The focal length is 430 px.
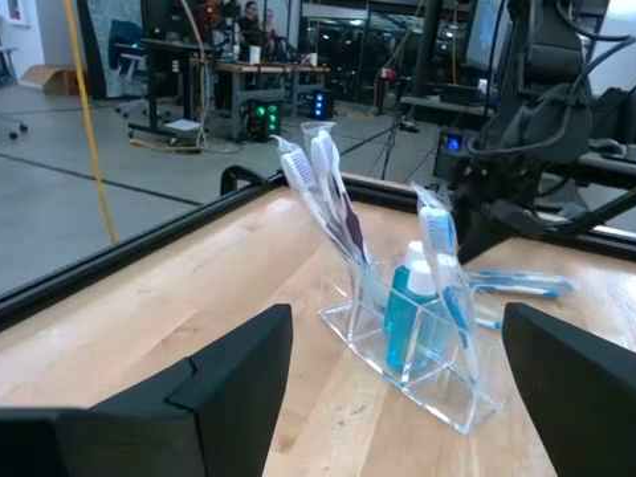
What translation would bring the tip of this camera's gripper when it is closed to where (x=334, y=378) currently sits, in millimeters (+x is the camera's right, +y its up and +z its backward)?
(-6, -92, -234)

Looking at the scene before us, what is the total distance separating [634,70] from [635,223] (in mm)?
1718

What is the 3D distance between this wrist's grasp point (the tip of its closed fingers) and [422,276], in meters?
0.233

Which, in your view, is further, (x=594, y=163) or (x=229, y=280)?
(x=594, y=163)

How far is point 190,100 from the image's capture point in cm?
374.3

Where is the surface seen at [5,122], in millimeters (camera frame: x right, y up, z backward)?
(-2479, 925, -3637)

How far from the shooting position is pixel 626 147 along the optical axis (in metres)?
1.142

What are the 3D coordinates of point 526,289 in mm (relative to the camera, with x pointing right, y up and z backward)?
(245, -60, -482)

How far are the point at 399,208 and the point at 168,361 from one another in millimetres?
462

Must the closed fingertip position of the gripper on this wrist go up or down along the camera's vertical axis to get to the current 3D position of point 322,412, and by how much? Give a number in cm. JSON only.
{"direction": "down", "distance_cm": 10.6}

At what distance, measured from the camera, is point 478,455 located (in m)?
0.281

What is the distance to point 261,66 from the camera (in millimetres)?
3313

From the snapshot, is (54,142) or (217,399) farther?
(54,142)

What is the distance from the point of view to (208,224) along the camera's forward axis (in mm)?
586

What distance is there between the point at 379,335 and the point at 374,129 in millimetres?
3523

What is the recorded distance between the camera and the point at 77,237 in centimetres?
211.6

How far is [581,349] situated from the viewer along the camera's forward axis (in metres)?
0.072

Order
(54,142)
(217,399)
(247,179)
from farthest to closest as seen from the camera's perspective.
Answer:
(54,142) > (247,179) > (217,399)

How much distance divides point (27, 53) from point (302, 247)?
16.952 feet

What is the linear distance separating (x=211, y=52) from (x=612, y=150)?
303.2 centimetres

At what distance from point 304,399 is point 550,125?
0.338m

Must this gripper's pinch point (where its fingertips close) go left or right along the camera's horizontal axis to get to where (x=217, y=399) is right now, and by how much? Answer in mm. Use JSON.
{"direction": "left", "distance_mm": 35}

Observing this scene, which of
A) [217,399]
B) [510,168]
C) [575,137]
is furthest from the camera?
[510,168]

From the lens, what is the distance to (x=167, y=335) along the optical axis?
0.374 meters

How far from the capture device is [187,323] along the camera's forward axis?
0.391 m

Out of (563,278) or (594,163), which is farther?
(594,163)

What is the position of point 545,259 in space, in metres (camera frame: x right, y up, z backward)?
(0.320, -0.029, -0.575)
